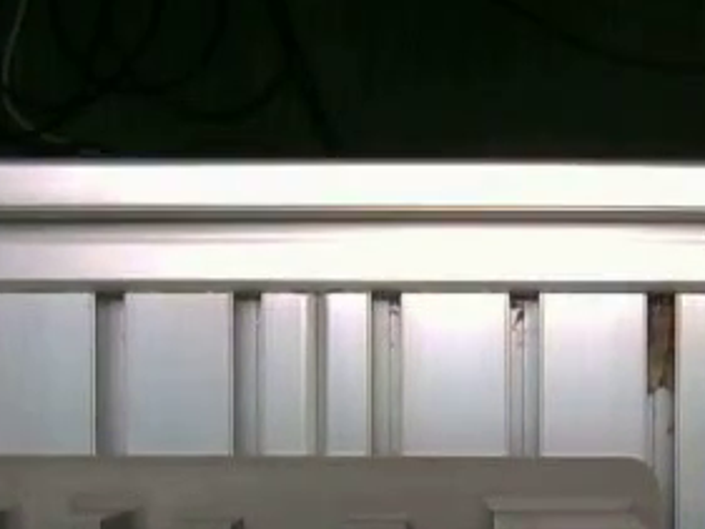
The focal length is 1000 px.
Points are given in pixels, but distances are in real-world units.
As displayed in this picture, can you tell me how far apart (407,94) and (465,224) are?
848 millimetres

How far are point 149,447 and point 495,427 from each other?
99 mm

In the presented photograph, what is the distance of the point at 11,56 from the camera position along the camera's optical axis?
1.219m

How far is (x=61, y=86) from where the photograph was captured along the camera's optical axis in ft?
3.942

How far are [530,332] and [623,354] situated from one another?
0.091 ft

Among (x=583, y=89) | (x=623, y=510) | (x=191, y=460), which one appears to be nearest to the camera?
(x=623, y=510)

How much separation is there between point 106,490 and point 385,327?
9.0 centimetres

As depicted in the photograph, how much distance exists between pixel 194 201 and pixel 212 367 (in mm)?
47

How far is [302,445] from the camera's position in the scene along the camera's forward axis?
0.287 m

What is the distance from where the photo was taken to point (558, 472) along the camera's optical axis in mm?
270

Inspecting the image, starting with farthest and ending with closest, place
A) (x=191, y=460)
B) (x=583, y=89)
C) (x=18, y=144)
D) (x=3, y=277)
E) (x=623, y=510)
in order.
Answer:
(x=18, y=144), (x=583, y=89), (x=3, y=277), (x=191, y=460), (x=623, y=510)

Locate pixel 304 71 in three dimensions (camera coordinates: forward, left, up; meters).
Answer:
(1.144, 0.048, 0.207)

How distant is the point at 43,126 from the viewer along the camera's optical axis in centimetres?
119.9

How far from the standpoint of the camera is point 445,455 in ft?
0.921

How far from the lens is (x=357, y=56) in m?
1.135

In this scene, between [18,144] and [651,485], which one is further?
[18,144]

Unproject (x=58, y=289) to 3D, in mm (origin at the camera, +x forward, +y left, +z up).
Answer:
(305, 83, -8)

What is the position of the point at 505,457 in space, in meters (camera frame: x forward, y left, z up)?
(0.274, -0.043, -0.054)

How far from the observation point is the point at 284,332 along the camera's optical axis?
0.961 feet

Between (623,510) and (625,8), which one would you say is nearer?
(623,510)

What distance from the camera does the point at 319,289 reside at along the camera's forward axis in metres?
0.295

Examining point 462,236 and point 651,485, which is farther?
point 462,236

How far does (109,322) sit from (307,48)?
880mm
